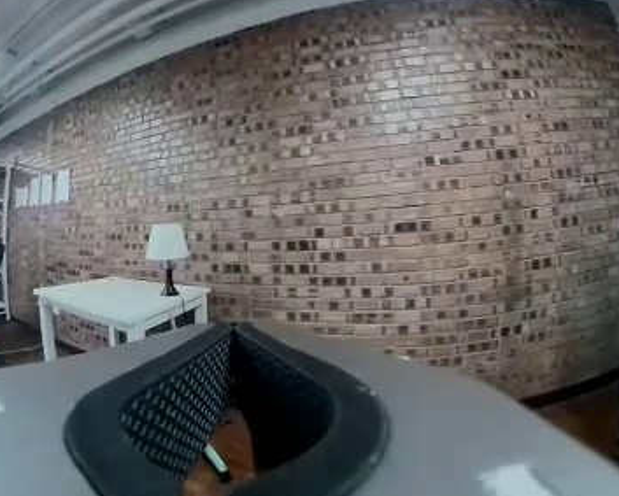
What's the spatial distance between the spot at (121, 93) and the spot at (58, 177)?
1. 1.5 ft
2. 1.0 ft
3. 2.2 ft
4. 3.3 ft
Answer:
4
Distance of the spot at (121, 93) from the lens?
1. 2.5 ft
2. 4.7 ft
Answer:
2
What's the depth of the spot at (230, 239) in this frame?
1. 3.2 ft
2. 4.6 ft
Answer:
2
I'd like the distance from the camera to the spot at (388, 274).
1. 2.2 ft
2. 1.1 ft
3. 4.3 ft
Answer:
3
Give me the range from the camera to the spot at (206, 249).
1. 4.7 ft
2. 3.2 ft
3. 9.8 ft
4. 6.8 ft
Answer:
1
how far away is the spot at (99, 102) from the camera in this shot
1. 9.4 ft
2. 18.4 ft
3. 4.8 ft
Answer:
3
